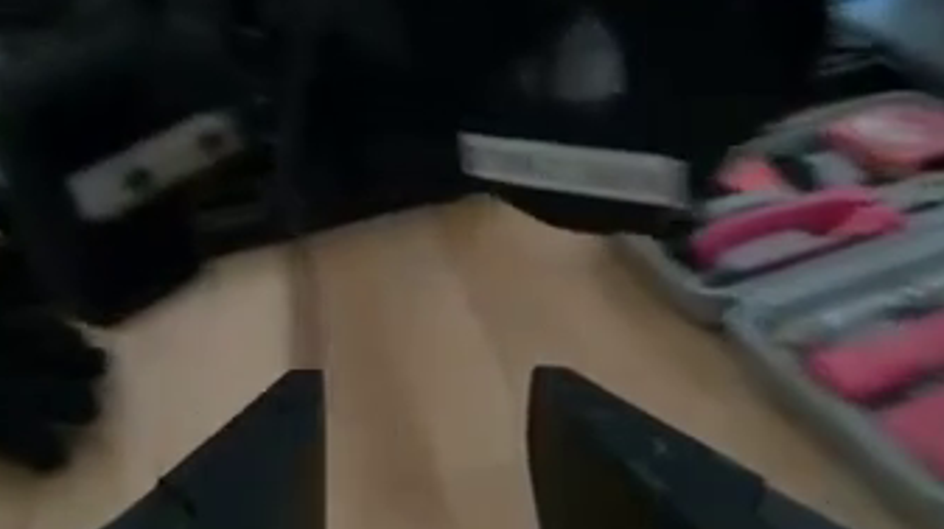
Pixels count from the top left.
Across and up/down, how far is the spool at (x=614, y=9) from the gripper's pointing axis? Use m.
right by 0.033m; up by 0.040m
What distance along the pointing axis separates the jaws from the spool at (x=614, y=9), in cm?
5.4cm
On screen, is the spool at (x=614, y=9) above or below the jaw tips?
above
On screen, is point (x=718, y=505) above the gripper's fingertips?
no
